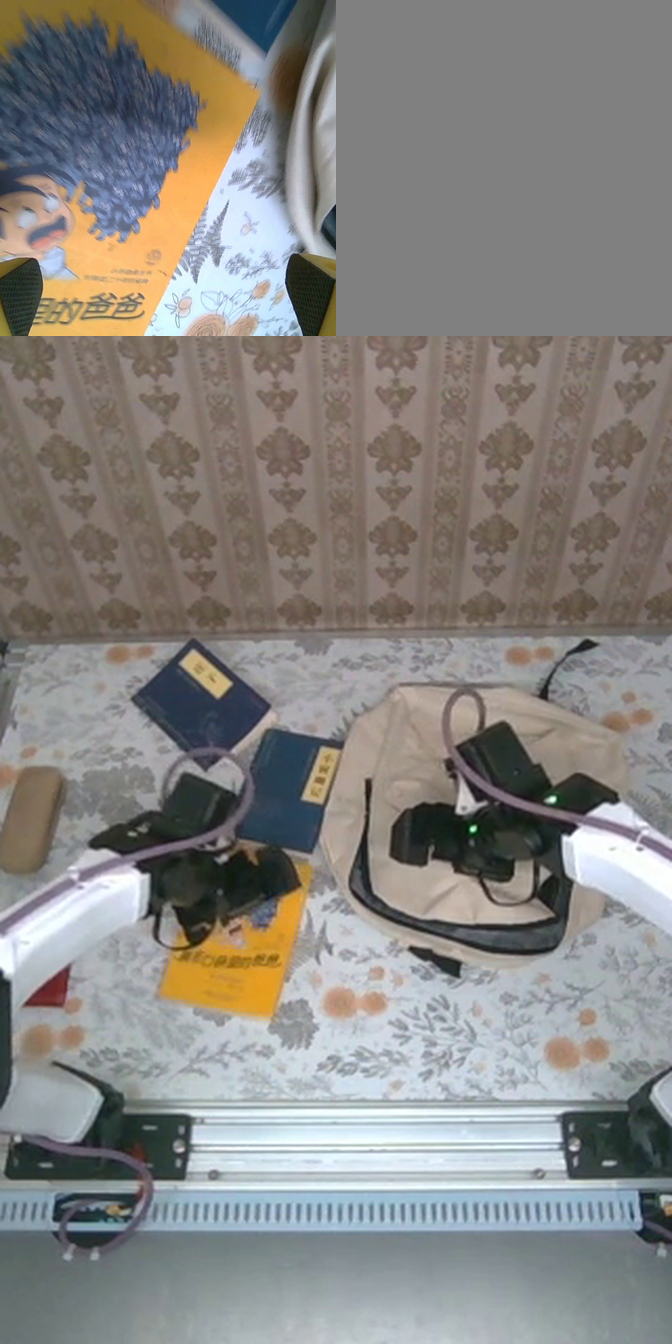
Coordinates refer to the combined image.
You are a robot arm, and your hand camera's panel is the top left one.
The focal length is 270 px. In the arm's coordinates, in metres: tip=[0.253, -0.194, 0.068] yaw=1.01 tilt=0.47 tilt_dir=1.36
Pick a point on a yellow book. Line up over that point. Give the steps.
Yellow book: at (73, 140)
Going straight down, the gripper lands at: (122, 214)
Gap right in the picture ~ -0.019 m
Gap up in the picture ~ 0.038 m
Picture right, in the arm's axes = (cos(yaw), sin(yaw)) = (cos(1.01), sin(1.01)) = (0.532, 0.847)
Picture up, in the arm's axes = (-sin(yaw), cos(yaw)) = (-0.847, 0.532)
Move = gap right * picture right + gap up * picture up = -0.019 * (0.532, 0.847) + 0.038 * (-0.847, 0.532) = (-0.042, 0.004) m
Goal = tip + move = (0.253, -0.194) + (-0.042, 0.004) = (0.211, -0.190) m
Length of the move = sqrt((-0.042)**2 + 0.004**2) = 0.042 m
Lined up already (within 0.02 m)? 0.042 >= 0.02, so no
